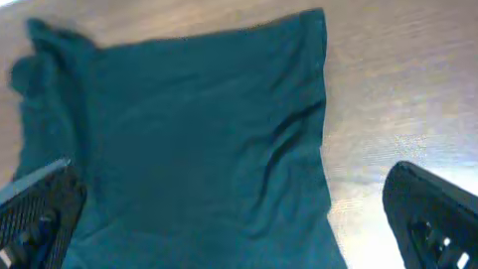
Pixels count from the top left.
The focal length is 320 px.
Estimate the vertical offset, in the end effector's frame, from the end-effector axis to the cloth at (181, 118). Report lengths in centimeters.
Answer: down by 17.3 cm
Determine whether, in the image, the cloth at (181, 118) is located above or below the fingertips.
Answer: above
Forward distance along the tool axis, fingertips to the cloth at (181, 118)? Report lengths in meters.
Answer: 0.354 m
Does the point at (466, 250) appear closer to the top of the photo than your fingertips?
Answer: no
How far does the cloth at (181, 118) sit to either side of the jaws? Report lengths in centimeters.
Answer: left by 8.0 cm
